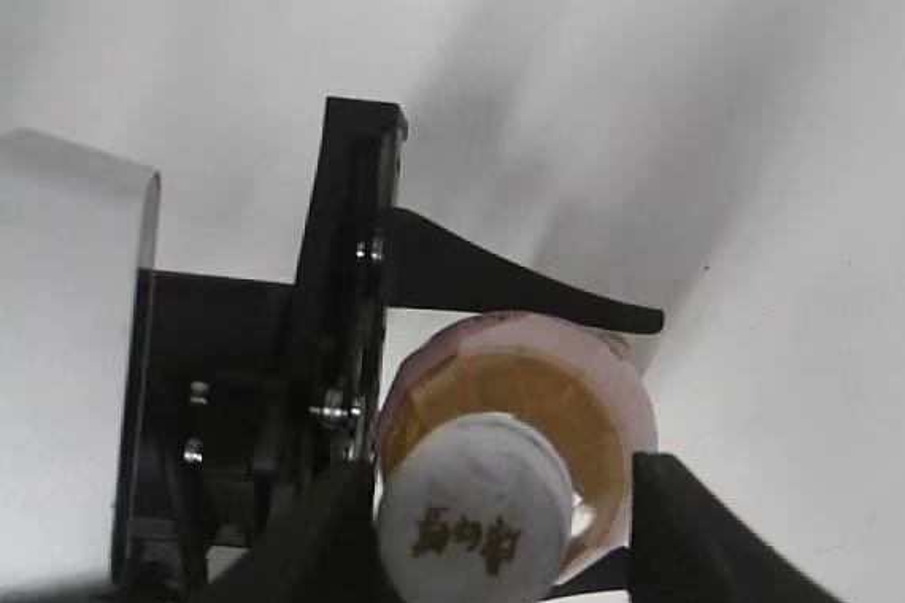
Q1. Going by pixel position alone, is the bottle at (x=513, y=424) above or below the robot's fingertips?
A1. Above

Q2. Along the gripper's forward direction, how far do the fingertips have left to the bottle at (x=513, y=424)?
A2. Roughly 1.6 cm

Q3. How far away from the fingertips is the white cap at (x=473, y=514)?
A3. Roughly 0.5 cm

